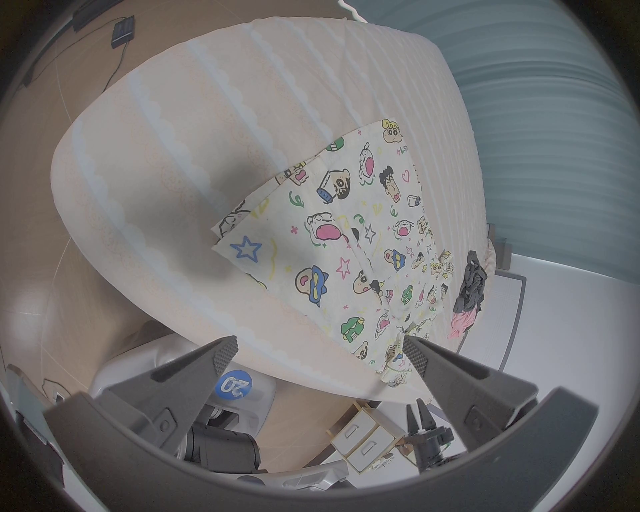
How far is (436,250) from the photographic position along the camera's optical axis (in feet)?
1.39

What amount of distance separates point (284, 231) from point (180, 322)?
13.9 centimetres

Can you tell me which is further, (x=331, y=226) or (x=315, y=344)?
(x=315, y=344)

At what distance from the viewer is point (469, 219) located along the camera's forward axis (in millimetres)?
637

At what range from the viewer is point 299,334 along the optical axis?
210mm

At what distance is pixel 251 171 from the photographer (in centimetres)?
15.3

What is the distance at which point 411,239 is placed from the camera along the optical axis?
321mm

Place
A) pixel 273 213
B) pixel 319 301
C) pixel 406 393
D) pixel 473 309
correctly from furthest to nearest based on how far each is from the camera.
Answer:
1. pixel 473 309
2. pixel 406 393
3. pixel 319 301
4. pixel 273 213

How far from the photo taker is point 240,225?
0.14 m

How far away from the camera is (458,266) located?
61.0 centimetres

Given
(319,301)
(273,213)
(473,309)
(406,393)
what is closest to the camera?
(273,213)

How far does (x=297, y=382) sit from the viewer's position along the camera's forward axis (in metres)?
0.23

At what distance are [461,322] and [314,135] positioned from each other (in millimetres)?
999

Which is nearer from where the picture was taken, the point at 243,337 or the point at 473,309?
the point at 243,337

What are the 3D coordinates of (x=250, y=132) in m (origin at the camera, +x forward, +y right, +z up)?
(0.145, -0.069, 0.124)

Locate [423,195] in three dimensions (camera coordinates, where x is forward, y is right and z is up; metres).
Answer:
(0.341, 0.235, 0.135)

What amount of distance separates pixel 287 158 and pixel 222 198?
0.08m

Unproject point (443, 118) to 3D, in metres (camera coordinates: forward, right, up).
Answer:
(0.399, 0.417, 0.460)

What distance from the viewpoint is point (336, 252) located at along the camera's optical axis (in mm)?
201

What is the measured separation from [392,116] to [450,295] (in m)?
0.68

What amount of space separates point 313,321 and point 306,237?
10.4 cm

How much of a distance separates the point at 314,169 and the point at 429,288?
16.92 inches

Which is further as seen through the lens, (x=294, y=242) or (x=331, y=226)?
(x=331, y=226)
